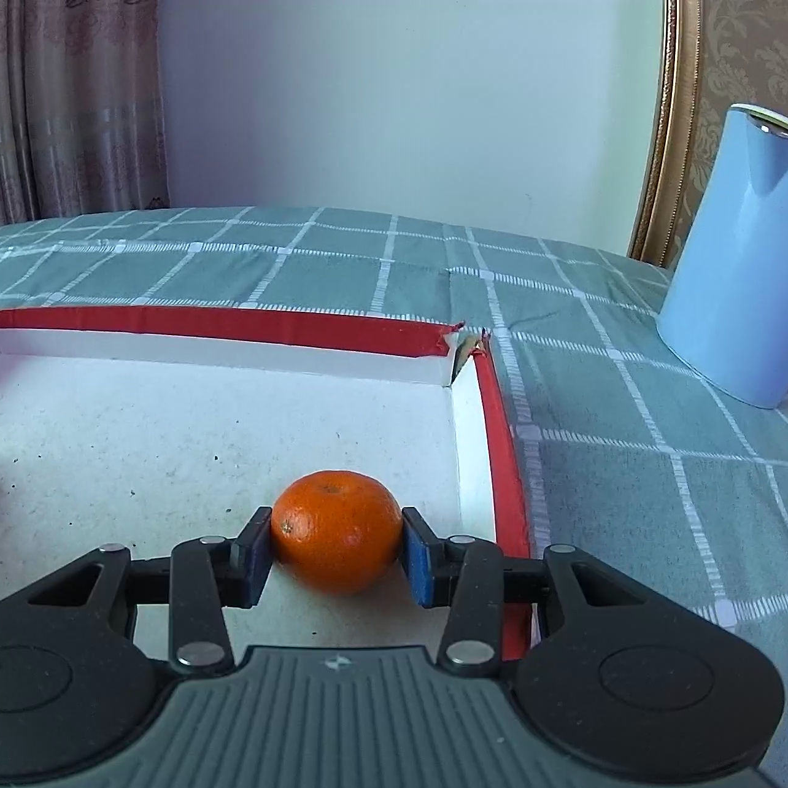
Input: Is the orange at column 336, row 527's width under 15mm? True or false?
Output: False.
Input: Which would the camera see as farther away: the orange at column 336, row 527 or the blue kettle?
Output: The blue kettle.
